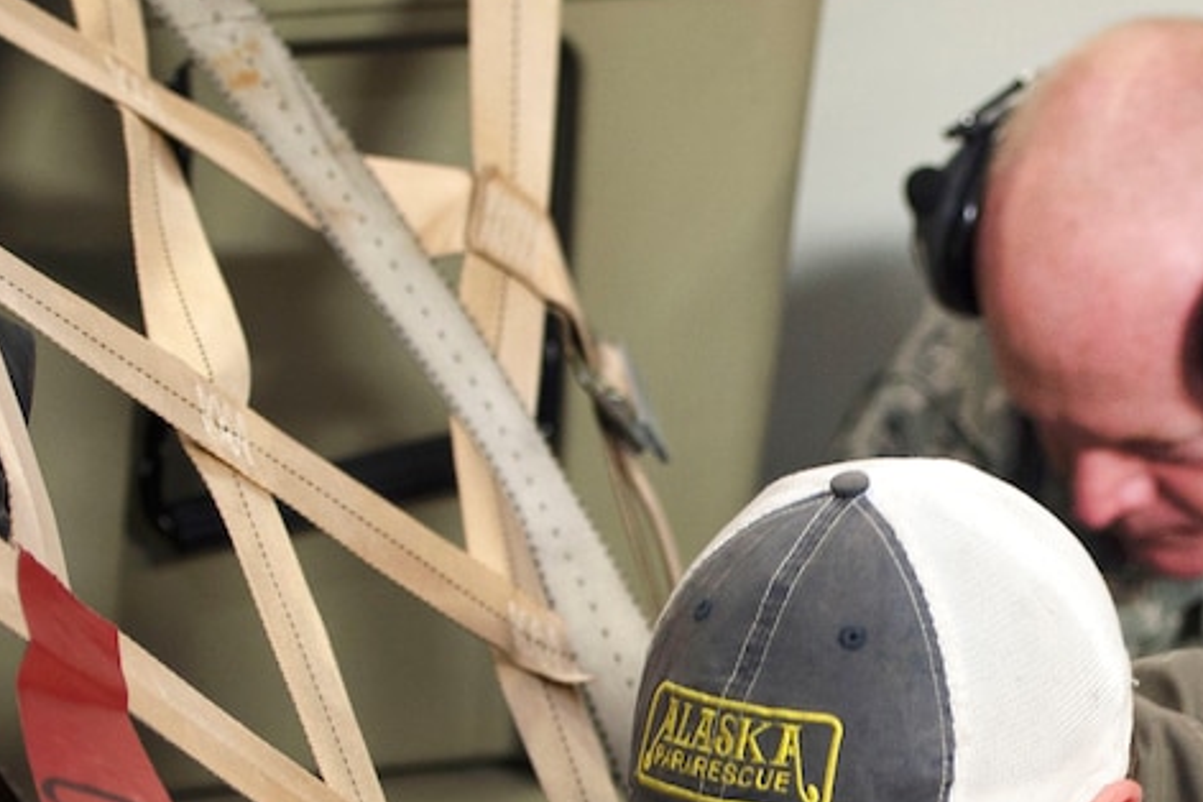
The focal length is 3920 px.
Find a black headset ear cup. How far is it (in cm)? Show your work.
Pixel: (956, 208)
Edge pixels: (936, 302), (982, 103)
Apparent span = sqrt((982 - 936)^2 + (302 - 103)^2) = 204 px
Actual span ≈ 12.0 cm
Depth = focal length * actual span / apparent span = 3920 * 12.0 / 204 = 230.6 cm
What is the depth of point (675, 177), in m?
2.257
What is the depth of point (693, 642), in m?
1.695
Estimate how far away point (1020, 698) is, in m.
1.693
